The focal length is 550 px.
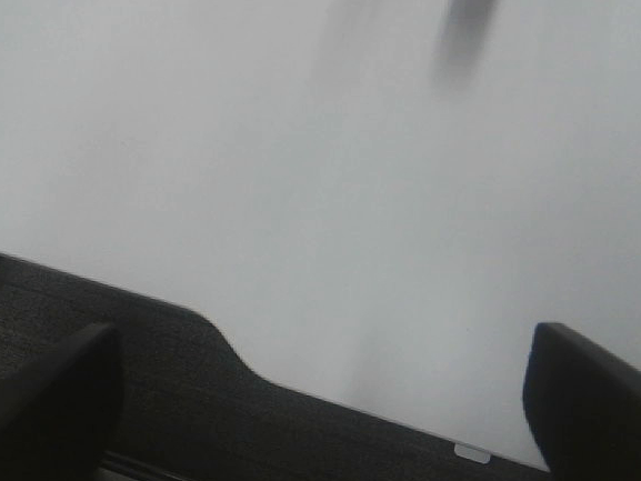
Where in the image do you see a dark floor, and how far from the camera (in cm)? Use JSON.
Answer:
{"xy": [137, 417], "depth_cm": 103.3}

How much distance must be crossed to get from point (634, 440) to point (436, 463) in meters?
0.986

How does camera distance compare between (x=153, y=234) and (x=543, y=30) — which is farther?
(x=543, y=30)

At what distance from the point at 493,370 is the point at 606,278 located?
8.8cm

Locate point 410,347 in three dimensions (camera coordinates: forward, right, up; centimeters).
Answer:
(32.0, 5.1, -6.1)

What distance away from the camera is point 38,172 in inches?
14.17

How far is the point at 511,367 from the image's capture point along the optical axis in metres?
0.316

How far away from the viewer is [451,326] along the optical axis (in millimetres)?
323

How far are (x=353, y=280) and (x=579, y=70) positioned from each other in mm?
209

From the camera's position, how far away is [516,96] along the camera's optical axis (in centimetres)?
36.5

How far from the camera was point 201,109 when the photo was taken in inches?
14.54

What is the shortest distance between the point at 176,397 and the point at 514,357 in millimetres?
841

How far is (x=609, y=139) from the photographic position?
1.162 feet

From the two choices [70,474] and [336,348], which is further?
[336,348]

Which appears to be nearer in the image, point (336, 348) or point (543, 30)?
point (336, 348)

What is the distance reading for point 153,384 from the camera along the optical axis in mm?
1045

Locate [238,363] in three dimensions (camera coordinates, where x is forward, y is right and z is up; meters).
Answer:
(0.330, -0.048, -0.072)

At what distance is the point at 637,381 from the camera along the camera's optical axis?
0.094 metres
